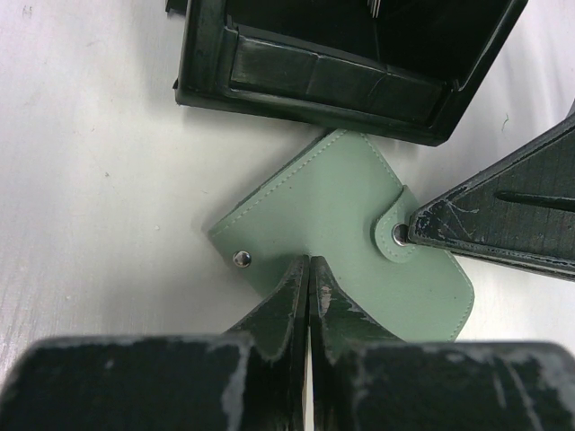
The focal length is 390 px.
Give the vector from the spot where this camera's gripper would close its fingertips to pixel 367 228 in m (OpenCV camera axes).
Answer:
(0.025, -0.014, 0.014)

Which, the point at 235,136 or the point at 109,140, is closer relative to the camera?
the point at 109,140

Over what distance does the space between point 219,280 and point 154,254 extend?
2.5cm

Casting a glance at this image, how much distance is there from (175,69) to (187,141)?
31 millimetres

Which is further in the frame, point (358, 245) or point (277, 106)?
point (358, 245)

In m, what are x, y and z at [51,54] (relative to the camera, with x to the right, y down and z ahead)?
(-0.082, -0.057, 0.141)

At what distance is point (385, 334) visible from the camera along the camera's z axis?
0.076m

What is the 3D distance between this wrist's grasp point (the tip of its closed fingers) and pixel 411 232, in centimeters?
4.3

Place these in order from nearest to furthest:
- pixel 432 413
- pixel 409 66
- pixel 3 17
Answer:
1. pixel 432 413
2. pixel 3 17
3. pixel 409 66

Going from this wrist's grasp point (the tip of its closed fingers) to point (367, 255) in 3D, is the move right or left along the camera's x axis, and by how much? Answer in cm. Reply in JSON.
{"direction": "right", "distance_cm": 2.5}

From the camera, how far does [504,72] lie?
0.262 m

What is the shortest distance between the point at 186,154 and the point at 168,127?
1.3cm

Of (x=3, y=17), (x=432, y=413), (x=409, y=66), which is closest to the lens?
(x=432, y=413)

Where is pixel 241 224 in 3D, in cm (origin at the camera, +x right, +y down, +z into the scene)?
(-1.7, 0.4, 14.6)

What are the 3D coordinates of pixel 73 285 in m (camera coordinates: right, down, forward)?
(-0.069, 0.022, 0.129)

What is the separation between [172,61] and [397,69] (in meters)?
0.090

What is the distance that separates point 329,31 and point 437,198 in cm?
10.4

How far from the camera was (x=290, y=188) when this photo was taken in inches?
6.06

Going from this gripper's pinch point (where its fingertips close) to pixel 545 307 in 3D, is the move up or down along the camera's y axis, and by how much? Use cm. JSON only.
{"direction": "down", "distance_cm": 3.8}

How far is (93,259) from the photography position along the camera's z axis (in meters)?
0.133

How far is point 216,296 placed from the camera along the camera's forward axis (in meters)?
0.147

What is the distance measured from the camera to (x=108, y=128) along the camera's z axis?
14.4 cm

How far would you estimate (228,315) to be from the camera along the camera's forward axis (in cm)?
14.7

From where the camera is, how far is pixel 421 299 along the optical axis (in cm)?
16.6

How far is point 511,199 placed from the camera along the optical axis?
14.0cm

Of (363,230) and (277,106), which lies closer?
(277,106)

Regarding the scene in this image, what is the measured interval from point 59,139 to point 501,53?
0.920ft
